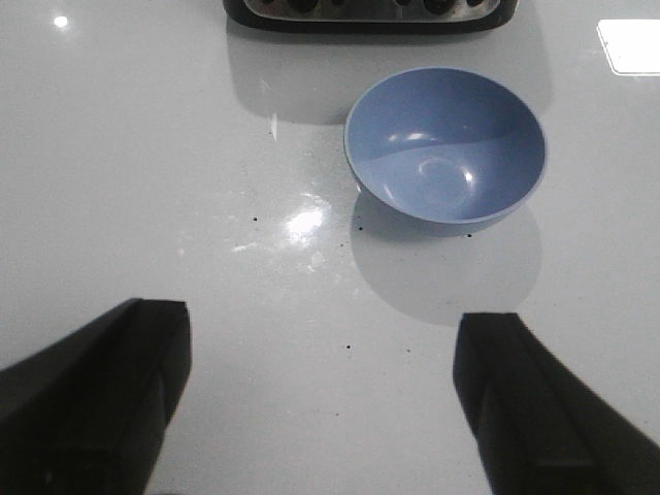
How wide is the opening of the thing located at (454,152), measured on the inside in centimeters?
12.8
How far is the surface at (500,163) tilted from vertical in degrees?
29
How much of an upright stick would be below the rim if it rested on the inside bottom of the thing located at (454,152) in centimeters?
5.5
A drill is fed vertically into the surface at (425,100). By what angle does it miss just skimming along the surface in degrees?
21
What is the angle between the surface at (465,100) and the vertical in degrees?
20
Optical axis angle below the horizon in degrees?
62
